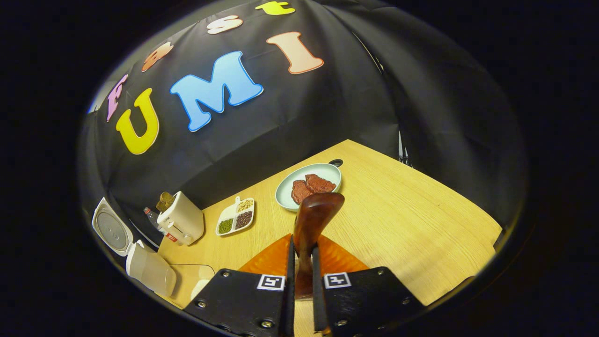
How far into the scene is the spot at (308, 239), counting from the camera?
100 millimetres
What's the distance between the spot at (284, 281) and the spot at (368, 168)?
422 millimetres
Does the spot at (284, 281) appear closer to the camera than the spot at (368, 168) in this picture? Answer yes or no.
yes
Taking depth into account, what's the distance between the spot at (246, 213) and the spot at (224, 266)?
215 millimetres
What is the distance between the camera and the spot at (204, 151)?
548 millimetres
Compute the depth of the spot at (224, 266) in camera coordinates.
280 millimetres
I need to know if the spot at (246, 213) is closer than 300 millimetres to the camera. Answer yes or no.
no
